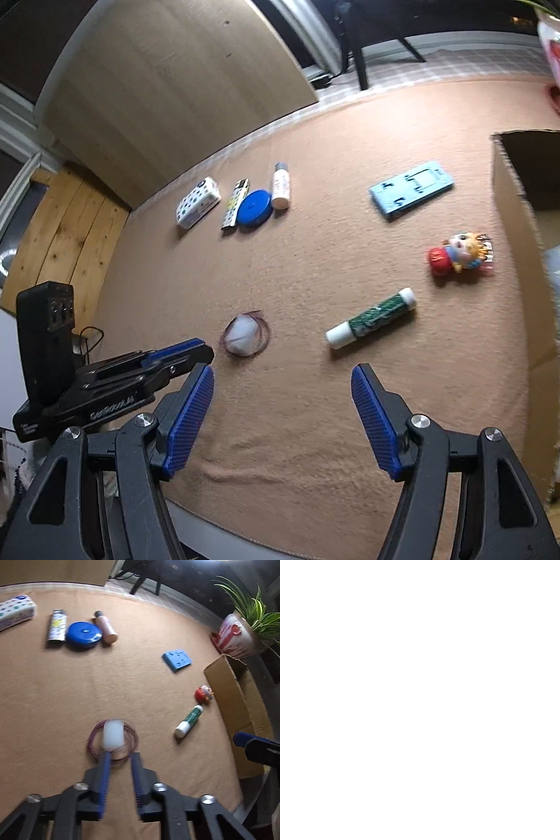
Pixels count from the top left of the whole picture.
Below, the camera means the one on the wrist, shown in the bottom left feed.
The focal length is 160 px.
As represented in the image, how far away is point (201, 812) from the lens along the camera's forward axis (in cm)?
5.8

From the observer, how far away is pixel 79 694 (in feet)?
0.556

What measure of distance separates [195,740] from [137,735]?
0.102 metres

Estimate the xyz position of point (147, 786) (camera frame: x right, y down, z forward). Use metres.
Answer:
(0.005, 0.046, 0.077)

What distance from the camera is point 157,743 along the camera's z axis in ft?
0.630

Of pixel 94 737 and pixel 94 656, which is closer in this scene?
pixel 94 737

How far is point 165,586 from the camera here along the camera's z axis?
0.532 metres

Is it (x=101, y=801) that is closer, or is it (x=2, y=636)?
(x=101, y=801)

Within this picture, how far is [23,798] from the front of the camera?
0.304ft

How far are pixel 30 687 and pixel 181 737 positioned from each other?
0.204 meters

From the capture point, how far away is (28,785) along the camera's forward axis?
0.102 metres

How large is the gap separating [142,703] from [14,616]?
0.741ft

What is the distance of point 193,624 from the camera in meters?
0.476

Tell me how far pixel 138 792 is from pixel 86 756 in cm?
8.9

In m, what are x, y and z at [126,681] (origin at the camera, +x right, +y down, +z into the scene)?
(-0.018, -0.024, 0.212)

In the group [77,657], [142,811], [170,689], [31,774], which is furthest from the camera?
[170,689]

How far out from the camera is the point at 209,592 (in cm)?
60.6

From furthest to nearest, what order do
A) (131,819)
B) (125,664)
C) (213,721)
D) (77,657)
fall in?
1. (213,721)
2. (125,664)
3. (77,657)
4. (131,819)

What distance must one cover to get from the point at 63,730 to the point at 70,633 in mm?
133

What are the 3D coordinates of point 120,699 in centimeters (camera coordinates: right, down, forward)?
(-2.4, -0.1, 19.4)

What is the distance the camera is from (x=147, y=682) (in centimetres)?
23.1

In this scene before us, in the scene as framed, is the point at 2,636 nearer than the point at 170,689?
Yes

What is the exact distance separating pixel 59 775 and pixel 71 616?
23.7cm
